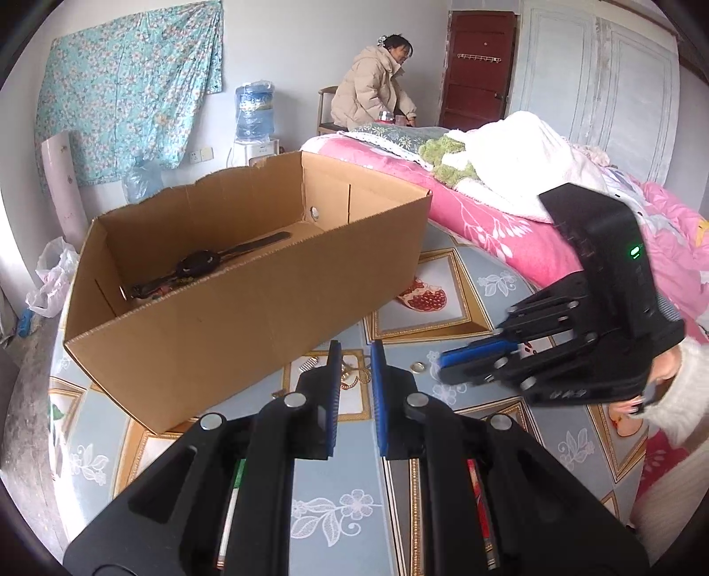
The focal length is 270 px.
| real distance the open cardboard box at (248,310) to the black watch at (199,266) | 188 mm |
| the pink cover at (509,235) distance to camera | 361 mm |
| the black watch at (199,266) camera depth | 292 mm |
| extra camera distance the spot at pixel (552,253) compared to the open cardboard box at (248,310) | 160 mm |
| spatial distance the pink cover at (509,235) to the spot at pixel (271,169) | 358 mm |
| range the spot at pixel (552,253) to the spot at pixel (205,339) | 423 mm |
